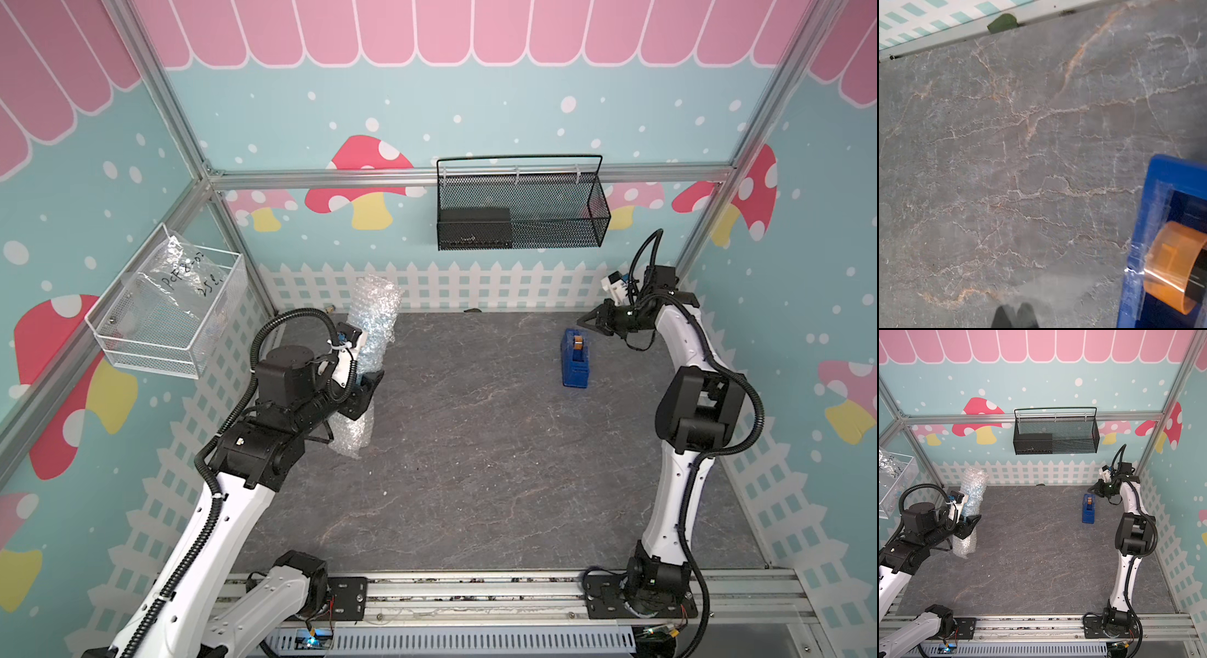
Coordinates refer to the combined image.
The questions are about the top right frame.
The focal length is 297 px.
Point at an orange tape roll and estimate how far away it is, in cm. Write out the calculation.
Location: (1177, 271)
Edge pixels: (1163, 301), (1188, 227)
Span in the image = √((1188 - 1163)² + (301 - 227)²) = 78 px
Real span ≈ 3.7 cm
Depth = focal length · real span / span in the image = 297 · 3.7 / 78 = 14.1 cm
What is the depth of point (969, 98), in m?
0.393
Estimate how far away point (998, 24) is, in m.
0.393
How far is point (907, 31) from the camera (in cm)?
55.2
